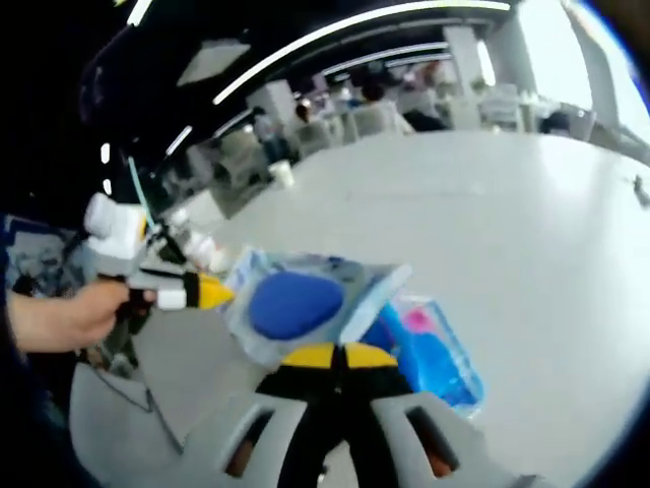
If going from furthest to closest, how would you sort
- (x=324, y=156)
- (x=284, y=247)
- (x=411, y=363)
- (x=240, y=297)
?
(x=324, y=156) → (x=284, y=247) → (x=240, y=297) → (x=411, y=363)

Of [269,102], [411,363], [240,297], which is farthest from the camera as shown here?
[269,102]

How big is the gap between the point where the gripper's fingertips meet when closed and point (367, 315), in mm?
18

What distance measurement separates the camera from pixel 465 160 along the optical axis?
0.475 metres

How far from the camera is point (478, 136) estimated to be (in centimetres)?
60.7

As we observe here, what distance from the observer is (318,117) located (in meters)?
2.453

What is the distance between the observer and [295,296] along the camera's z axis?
189 millimetres

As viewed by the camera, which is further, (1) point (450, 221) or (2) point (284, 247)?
(2) point (284, 247)

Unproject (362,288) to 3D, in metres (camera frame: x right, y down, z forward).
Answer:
(0.020, 0.029, 0.156)

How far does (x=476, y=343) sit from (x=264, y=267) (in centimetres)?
25.2

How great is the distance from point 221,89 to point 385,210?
466.7cm

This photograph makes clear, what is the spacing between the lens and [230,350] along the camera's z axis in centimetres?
25.7

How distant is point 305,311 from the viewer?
169 millimetres

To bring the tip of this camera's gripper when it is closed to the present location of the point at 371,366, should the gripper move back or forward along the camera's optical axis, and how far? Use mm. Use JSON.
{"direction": "back", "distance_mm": 44}

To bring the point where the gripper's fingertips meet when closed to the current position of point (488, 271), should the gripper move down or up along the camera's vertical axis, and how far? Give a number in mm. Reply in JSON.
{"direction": "up", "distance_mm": 27}

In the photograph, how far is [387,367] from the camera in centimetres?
8.2

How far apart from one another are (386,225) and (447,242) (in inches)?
4.52

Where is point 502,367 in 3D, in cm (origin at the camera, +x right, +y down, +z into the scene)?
(15.5, 11.0, 13.2)

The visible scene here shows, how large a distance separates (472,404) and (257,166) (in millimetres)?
4040

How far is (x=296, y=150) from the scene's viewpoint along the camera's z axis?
3.302 metres

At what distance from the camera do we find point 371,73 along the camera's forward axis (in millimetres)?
2281

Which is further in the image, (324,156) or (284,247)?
(324,156)

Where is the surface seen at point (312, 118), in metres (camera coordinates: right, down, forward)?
(-0.292, -1.686, 2.423)

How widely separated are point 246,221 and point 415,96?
109.47 inches

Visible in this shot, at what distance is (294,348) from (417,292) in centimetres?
15.9

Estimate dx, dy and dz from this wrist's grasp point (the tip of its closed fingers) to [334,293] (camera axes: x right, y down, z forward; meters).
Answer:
(-0.011, -0.020, 0.042)

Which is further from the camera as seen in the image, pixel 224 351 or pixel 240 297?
pixel 224 351
